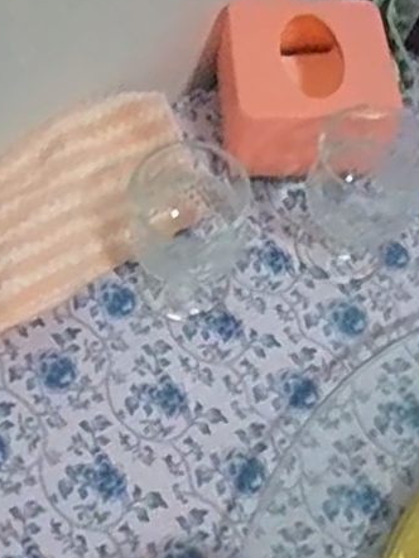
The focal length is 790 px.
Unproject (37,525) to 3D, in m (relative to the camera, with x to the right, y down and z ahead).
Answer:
(-0.096, 0.136, 0.443)

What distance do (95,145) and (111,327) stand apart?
0.121m

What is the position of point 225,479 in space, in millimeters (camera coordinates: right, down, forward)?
(9, 114, 461)

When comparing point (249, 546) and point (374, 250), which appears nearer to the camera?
point (249, 546)

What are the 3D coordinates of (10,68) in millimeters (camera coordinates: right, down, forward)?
(-129, -136, 498)

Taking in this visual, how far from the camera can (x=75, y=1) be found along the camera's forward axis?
489 mm

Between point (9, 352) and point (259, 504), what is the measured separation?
176 millimetres

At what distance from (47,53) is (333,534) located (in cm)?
34.5

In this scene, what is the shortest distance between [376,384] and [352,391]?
1.7cm

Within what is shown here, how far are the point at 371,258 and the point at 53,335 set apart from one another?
218 millimetres

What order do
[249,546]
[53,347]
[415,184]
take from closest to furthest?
[249,546], [53,347], [415,184]

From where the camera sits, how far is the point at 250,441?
18.61 inches

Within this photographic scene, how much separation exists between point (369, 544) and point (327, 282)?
0.541ft

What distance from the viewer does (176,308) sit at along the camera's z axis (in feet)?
1.670

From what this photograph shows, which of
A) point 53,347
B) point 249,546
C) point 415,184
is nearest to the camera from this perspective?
point 249,546

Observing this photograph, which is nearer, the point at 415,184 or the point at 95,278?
the point at 95,278

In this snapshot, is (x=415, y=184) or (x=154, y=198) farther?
(x=415, y=184)

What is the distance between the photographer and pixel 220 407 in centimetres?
48.1

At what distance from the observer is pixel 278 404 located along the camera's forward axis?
0.485 metres

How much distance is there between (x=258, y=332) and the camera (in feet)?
1.663

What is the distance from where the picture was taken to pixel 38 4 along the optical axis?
0.469 metres

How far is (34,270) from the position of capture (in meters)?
0.468

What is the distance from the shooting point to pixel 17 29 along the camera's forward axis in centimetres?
47.2
